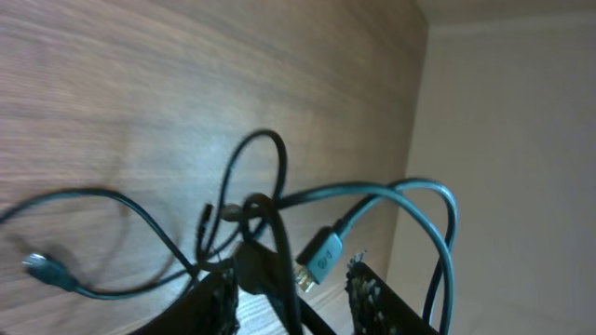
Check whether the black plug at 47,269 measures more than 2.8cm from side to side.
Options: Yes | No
No
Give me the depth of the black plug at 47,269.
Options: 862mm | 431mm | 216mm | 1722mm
216mm
